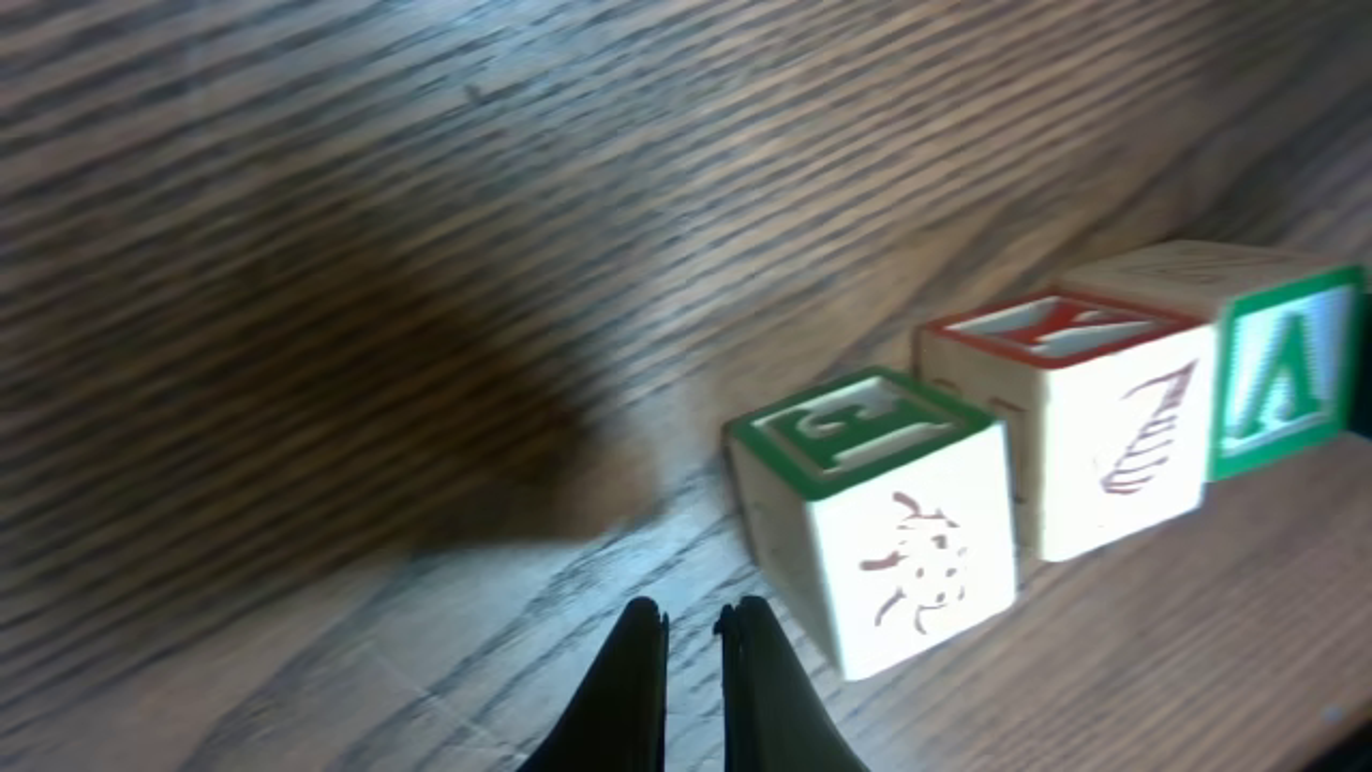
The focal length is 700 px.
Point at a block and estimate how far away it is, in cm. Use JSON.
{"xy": [869, 459], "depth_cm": 9.1}
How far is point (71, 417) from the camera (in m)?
0.084
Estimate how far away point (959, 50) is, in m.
0.106
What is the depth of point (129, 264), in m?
0.081
